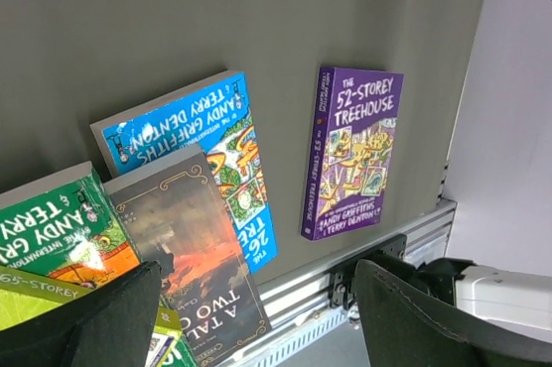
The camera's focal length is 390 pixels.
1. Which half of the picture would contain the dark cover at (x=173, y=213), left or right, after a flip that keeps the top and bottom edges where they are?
right
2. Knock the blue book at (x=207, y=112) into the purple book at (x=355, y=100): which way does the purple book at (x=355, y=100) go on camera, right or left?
right
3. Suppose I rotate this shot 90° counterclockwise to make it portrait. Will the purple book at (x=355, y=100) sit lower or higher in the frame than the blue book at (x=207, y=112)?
higher
